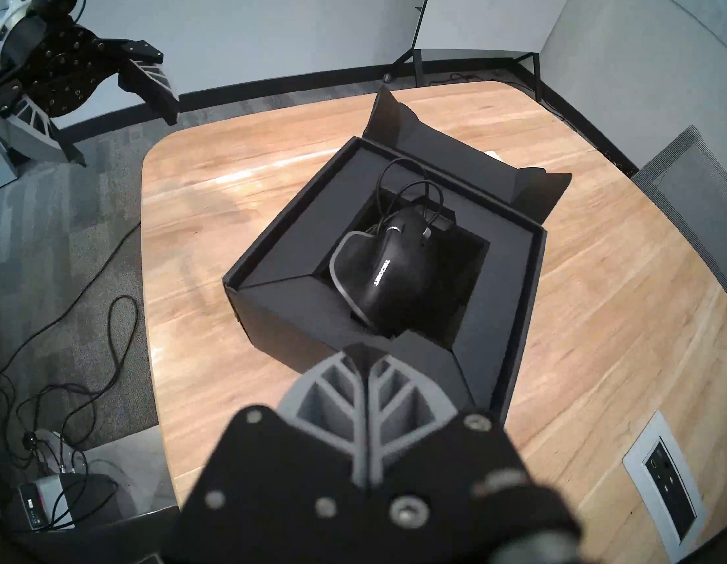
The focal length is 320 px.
Which is the more faraway one, the point at (652, 420) or the point at (70, 106)?
The point at (652, 420)

The point at (428, 63) closer than 100 centimetres to the lens?
No

hey which is further back, the point at (394, 229) or the point at (621, 57)
The point at (621, 57)

Which has the larger depth value, the point at (130, 23) or the point at (261, 462)?
The point at (130, 23)

